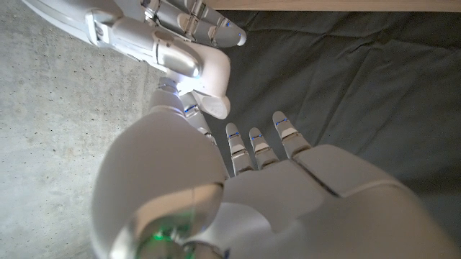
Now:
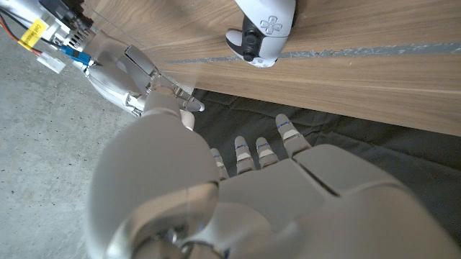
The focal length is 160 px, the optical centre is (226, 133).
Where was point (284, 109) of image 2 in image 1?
[325, 18]
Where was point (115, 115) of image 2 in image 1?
[118, 60]
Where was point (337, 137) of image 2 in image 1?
[399, 46]
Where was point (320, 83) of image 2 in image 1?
out of view
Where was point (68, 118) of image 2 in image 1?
[70, 71]
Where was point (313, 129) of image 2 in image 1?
[364, 40]
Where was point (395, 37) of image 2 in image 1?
out of view
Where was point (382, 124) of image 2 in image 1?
out of view
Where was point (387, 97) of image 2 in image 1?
out of view
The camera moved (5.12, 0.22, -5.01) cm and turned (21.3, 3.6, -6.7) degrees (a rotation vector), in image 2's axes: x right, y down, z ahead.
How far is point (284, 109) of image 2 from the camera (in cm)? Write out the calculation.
In image 1: (325, 18)
Lens distortion: small, but non-square pixels can throw off triangulation
Depth by eye ≈ 57.8 cm
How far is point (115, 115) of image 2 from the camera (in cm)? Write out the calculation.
In image 1: (118, 60)
Lens distortion: small, but non-square pixels can throw off triangulation
Depth by eye ≈ 76.5 cm
